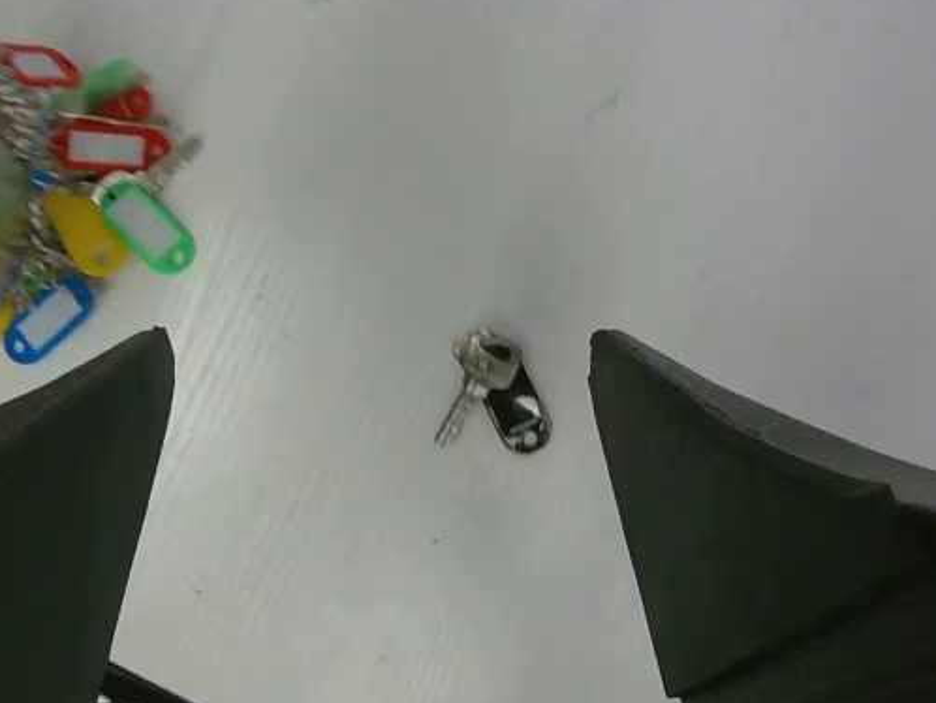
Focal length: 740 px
[request] If an object sitting exactly at the photo's centre swapped places with the yellow segment at (98, 250), which way would that object move, left or right?
[reply] left
[request] If a cloth is pulled across the picture starting from the left edge, which gets covered first: the small silver key at (491, 361) or the yellow segment at (98, 250)?
[reply] the yellow segment
[request] Moving your eyes upward from the bottom of the picture, which do you hit first: the small silver key at (491, 361) or the yellow segment at (98, 250)?
[reply] the small silver key
[request] Which of the small silver key at (491, 361) or the red-headed key at (91, 145) would come nearer the other if slid rightward in the camera's view?
[reply] the red-headed key
